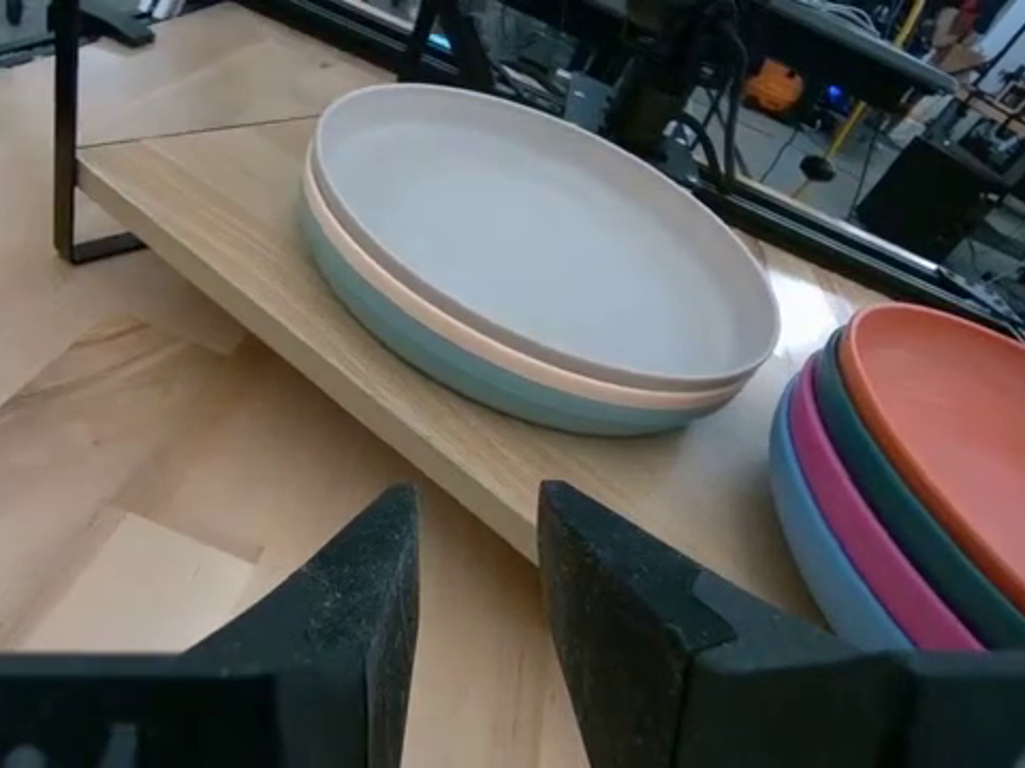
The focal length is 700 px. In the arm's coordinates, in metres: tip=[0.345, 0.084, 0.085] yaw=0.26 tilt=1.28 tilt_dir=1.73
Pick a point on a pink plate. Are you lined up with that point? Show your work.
Pink plate: pixel (906, 596)
Where the gripper would land if lowered vertically: below the picture
Error right in the picture ≈ 0.105 m
Error up in the picture ≈ 0.016 m
Picture right, in the arm's axes = (cos(yaw), sin(yaw)) = (cos(0.26), sin(0.26)) = (0.966, 0.257)
Picture up, in the arm's axes = (-sin(yaw), cos(yaw)) = (-0.257, 0.966)
Move = error right × picture right + error up × picture up = 0.105 × (0.966, 0.257) + 0.016 × (-0.257, 0.966) = (0.097, 0.042) m
Target = tip + move = (0.345, 0.084) + (0.097, 0.042) = (0.442, 0.126) m
Distance to move = √(0.097² + 0.042²) = 0.106 m
Lined up (within 0.02 m)? 0.106 ≥ 0.02, so no
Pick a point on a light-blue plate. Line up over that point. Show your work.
Light-blue plate: pixel (863, 626)
Where the gripper would land if lowered vertically: below the picture
Error right in the picture ≈ 0.106 m
Error up in the picture ≈ 0.017 m
Picture right, in the arm's axes = (cos(yaw), sin(yaw)) = (cos(0.26), sin(0.26)) = (0.966, 0.257)
Picture up, in the arm's axes = (-sin(yaw), cos(yaw)) = (-0.257, 0.966)
Move = error right × picture right + error up × picture up = 0.106 × (0.966, 0.257) + 0.017 × (-0.257, 0.966) = (0.098, 0.044) m
Target = tip + move = (0.345, 0.084) + (0.098, 0.044) = (0.443, 0.128) m
Distance to move = √(0.098² + 0.044²) = 0.107 m
Already lined up (within 0.02 m)? 0.107 ≥ 0.02, so no
